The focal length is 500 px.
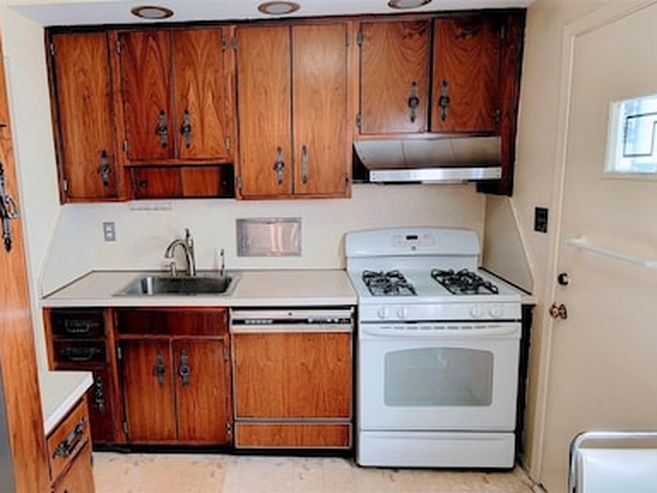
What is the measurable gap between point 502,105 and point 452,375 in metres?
1.38

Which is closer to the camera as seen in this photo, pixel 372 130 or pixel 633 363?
pixel 633 363

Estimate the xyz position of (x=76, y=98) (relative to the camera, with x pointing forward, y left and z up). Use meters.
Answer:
(2.50, 1.34, 0.79)

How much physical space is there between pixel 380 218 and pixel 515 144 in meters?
0.82

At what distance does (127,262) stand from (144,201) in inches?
16.1

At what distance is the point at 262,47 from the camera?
254cm

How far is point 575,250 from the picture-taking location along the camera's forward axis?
2.17 m

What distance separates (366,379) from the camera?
248cm

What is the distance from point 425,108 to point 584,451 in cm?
175

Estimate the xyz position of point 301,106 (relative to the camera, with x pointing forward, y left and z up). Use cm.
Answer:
(261, 15, 73)

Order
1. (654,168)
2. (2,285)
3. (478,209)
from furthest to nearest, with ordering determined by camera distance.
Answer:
1. (478,209)
2. (654,168)
3. (2,285)

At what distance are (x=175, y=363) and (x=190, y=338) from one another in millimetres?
167

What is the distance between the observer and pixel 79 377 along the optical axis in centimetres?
147

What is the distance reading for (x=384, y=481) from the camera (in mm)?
2519

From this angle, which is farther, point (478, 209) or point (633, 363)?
point (478, 209)

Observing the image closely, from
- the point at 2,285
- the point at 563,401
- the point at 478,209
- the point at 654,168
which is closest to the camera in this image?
the point at 2,285

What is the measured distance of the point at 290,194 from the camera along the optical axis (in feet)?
8.86

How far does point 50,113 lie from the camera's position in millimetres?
2474

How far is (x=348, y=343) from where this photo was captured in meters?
2.53

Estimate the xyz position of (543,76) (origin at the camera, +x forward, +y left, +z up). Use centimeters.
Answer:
(240, -95, 77)

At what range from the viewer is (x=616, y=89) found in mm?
1889

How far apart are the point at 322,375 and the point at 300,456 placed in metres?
0.49

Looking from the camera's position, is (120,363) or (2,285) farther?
(120,363)
